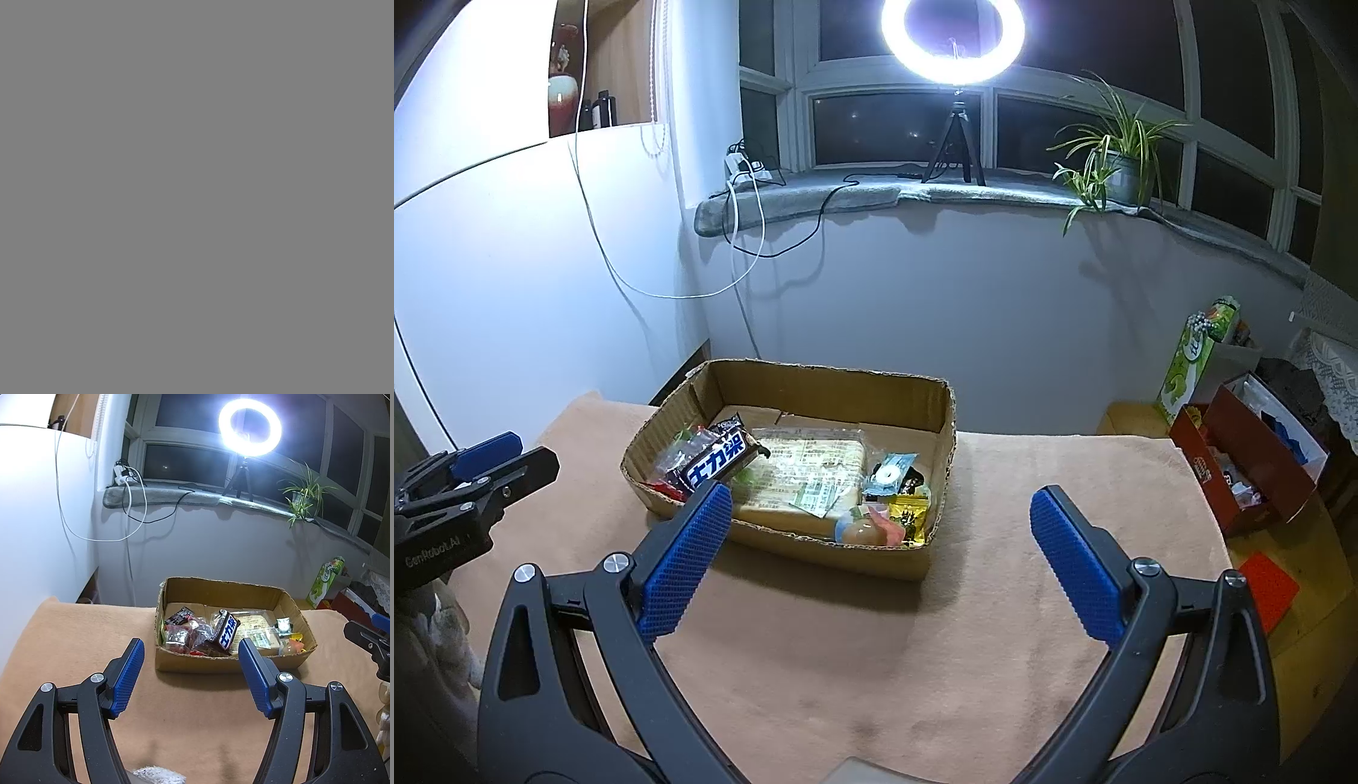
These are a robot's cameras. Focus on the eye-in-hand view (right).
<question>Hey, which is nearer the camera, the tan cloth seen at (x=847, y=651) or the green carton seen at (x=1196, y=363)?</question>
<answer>The tan cloth.</answer>
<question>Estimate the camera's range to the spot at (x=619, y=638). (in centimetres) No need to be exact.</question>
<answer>4 centimetres.</answer>
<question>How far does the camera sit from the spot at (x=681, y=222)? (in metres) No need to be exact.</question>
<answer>0.66 metres.</answer>
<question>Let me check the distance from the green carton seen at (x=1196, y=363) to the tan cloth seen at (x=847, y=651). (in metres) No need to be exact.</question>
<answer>0.82 metres.</answer>
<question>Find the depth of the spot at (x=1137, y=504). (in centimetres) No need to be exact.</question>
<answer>27 centimetres.</answer>
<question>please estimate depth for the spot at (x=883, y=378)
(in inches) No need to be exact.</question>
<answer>13 inches.</answer>
